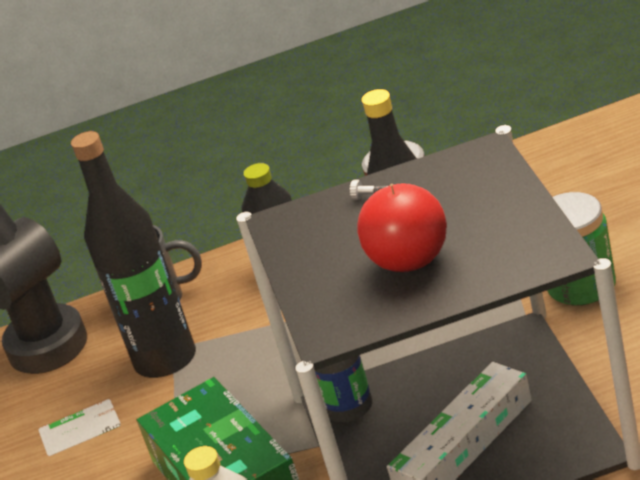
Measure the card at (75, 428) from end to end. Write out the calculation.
True span ≈ 8.5 cm
Endpoints: (43, 442), (114, 412)
Span in the image = sqrt((114 - 43)^2 + (442 - 412)^2) = 77 px
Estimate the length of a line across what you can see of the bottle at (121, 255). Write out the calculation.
True span ≈ 7.3 cm
Endpoints: (95, 265), (158, 242)
Span in the image = sqrt((158 - 95)^2 + (265 - 242)^2) = 67 px
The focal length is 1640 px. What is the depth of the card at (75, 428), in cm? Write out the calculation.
Distance from the camera = focal length * true span / span in the image = 1640 * 8.5 / 77 = 181.0 cm
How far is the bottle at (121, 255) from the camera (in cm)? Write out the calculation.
Distance from the camera = focal length * true span / span in the image = 1640 * 7.3 / 67 = 178.7 cm
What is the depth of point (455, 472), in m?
1.610
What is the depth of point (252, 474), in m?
1.607
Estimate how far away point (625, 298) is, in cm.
179.6
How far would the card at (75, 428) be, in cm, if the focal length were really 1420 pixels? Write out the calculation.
Distance from the camera = focal length * true span / span in the image = 1420 * 8.5 / 77 = 156.8 cm
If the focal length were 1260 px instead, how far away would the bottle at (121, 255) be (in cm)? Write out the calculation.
Distance from the camera = focal length * true span / span in the image = 1260 * 7.3 / 67 = 137.3 cm
